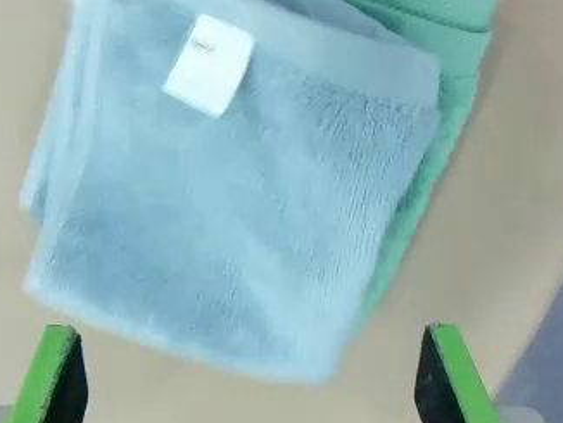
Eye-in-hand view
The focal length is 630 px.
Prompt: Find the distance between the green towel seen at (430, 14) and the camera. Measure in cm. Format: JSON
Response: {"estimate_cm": 23.6}

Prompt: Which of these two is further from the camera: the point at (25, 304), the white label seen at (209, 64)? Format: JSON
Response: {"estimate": "point at (25, 304)"}

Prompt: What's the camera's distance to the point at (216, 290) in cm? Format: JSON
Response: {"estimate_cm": 28.7}

